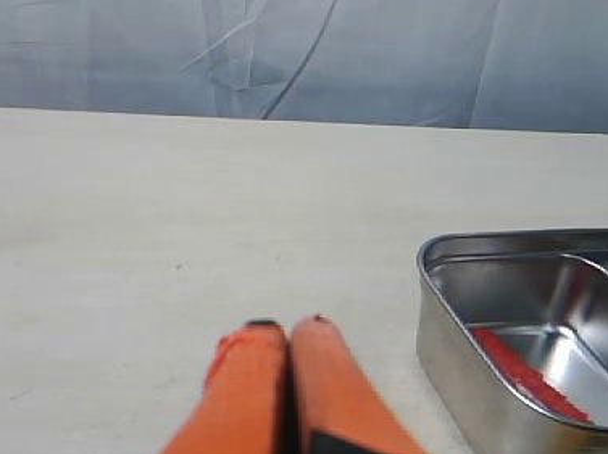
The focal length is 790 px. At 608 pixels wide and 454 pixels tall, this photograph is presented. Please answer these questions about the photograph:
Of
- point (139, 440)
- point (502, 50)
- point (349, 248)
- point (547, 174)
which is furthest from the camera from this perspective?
point (502, 50)

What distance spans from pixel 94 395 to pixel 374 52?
0.493m

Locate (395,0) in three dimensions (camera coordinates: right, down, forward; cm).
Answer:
(8.9, -21.8, 75.5)

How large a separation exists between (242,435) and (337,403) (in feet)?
0.040

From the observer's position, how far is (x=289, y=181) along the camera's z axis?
0.619 meters

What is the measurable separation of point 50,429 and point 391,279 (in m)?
0.235

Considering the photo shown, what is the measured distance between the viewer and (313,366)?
100 mm

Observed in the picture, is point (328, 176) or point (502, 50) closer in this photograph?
point (328, 176)

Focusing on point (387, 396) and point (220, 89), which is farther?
point (220, 89)

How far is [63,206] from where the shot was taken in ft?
1.777

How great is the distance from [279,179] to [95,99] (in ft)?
0.760

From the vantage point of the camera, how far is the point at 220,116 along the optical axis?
77.9 centimetres

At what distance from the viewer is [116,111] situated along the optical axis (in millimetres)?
752

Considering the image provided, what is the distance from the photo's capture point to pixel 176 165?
61.7 centimetres

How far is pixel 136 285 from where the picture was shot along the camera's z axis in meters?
0.474

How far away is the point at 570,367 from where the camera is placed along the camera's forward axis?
0.476m

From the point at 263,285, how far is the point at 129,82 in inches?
13.08

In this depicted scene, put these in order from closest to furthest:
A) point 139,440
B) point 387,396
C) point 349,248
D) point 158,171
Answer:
point 139,440
point 387,396
point 349,248
point 158,171

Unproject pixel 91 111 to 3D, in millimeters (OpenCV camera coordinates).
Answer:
(-199, -108, 731)

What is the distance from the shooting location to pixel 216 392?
95 mm

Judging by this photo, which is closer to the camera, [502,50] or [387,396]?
[387,396]

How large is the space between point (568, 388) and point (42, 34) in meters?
0.522

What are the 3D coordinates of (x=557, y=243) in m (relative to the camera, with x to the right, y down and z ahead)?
(0.152, 0.010, 0.485)
